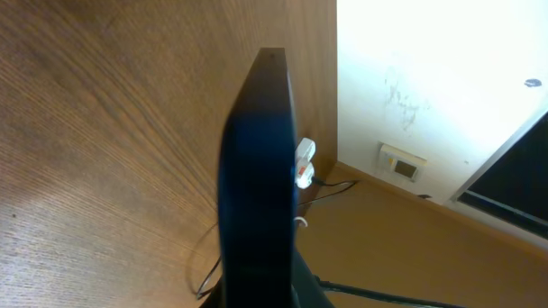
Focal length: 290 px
Of the two, the spot at (514, 113) and the spot at (68, 155), which one is farther back?
Answer: The spot at (514, 113), by depth.
Which of the spot at (329, 253) or the spot at (53, 34) is the shorter distance from the camera?
Answer: That would be the spot at (53, 34).
Find the depth of the spot at (135, 46). Round it.
Answer: Looks like 24 centimetres.
please estimate depth for the spot at (518, 95)
Round it.
Answer: Somewhere near 50 centimetres.
How far is the spot at (36, 176) from me, looking through this camera? Round it.
Answer: Close to 22 centimetres.
